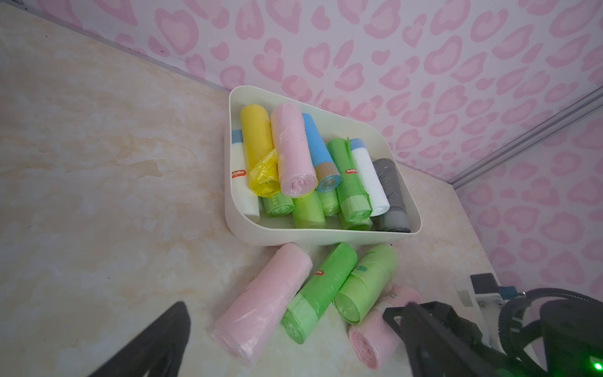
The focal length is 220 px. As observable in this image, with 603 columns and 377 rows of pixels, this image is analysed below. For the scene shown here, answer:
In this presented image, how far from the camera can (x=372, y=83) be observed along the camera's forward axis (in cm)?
50.1

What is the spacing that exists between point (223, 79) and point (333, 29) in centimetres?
24.3

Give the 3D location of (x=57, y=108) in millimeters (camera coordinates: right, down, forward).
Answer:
(-330, -102, 285)

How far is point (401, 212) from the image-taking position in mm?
397

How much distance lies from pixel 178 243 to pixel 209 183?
0.097 metres

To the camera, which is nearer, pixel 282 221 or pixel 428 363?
pixel 428 363

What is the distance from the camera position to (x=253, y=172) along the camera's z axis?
287 mm

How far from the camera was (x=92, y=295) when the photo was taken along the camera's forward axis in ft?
0.697

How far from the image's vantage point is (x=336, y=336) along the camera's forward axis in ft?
1.013

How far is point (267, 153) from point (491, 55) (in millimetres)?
519

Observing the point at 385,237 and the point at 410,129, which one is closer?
the point at 385,237

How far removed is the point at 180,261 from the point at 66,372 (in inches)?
4.68

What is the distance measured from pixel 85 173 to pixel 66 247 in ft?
0.292

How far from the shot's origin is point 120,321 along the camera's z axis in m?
0.213

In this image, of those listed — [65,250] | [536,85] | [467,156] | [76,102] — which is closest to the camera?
[65,250]

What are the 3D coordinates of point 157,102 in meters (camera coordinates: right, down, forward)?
(-0.245, -0.136, 0.364)

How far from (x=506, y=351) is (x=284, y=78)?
51.7 centimetres

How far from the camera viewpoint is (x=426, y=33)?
0.431 metres

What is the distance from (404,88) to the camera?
0.515m

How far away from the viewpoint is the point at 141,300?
22.8 centimetres

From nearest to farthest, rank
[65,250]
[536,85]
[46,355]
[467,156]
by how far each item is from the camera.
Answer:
[46,355] → [65,250] → [536,85] → [467,156]

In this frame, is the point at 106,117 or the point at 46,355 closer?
the point at 46,355

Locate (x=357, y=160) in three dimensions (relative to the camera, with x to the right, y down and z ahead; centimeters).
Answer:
(10.6, -5.0, 41.7)
